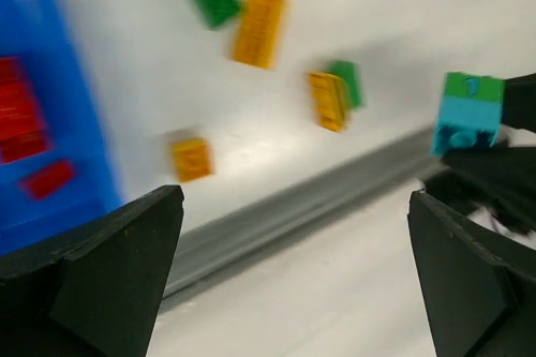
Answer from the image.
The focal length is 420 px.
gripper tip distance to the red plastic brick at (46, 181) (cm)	24
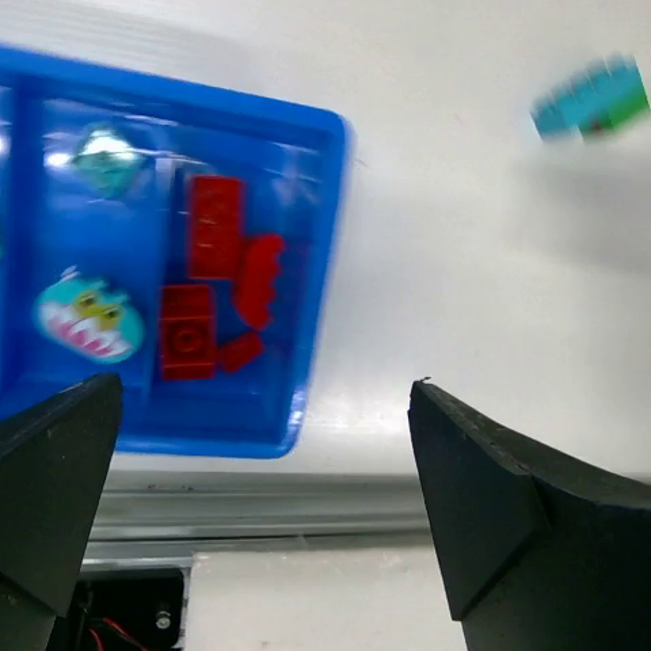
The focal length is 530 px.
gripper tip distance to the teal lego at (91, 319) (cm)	20
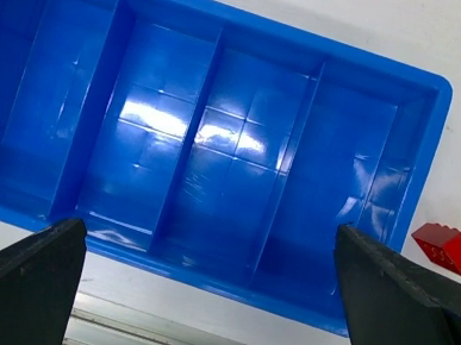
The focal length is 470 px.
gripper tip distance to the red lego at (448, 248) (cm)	27
